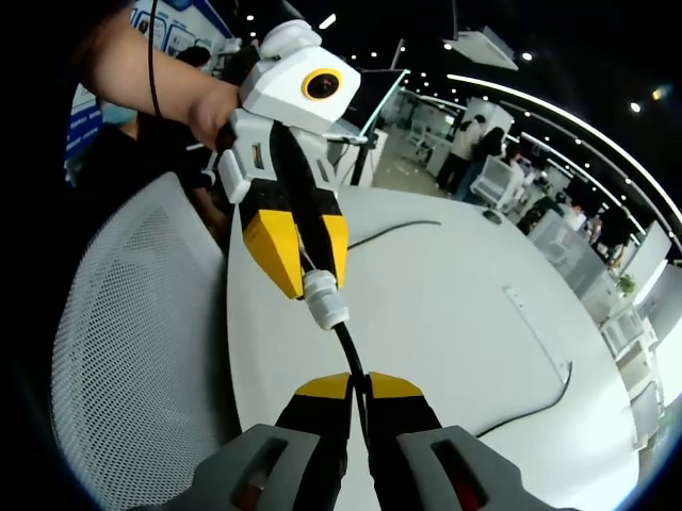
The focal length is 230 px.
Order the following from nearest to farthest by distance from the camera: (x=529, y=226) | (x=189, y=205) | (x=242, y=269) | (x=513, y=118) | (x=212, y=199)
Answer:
(x=189, y=205) < (x=242, y=269) < (x=212, y=199) < (x=529, y=226) < (x=513, y=118)

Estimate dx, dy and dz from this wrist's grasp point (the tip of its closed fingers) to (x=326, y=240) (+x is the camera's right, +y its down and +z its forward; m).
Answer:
(-0.018, -0.076, 0.005)

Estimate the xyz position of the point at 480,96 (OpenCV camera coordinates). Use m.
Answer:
(3.092, -4.030, 3.579)

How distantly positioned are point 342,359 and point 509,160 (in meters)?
3.198

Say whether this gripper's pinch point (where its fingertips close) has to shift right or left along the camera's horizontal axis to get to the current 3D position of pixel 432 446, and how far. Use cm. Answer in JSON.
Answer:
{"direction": "right", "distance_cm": 1.9}

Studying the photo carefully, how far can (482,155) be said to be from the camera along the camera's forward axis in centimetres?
252.6

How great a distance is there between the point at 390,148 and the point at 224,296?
4983 millimetres

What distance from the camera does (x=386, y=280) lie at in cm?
38.5

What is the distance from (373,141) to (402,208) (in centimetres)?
27.7

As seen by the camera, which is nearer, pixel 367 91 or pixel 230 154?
pixel 230 154

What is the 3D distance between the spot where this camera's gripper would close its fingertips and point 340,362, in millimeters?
144

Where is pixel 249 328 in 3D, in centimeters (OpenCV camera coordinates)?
(-12.7, 8.0, 25.6)

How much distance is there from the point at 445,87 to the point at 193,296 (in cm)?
621.3

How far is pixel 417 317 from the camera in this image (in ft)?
1.110

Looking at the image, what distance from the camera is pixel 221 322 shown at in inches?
10.36

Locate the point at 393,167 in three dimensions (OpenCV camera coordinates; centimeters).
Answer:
(72.9, -164.3, 352.4)

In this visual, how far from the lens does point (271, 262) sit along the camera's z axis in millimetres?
112

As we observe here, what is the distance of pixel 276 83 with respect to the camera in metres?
0.103

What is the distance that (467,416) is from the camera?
8.84 inches

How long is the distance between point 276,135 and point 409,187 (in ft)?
10.325

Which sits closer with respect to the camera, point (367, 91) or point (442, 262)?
point (442, 262)

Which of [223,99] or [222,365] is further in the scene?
[222,365]

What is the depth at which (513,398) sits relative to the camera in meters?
0.250

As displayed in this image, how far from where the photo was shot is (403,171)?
137.37 inches

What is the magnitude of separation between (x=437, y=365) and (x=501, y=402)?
0.139 metres

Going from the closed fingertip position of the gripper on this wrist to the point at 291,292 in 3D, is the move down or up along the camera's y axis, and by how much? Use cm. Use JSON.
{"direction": "up", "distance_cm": 4.8}

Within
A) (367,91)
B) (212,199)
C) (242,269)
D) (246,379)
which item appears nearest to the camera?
(246,379)
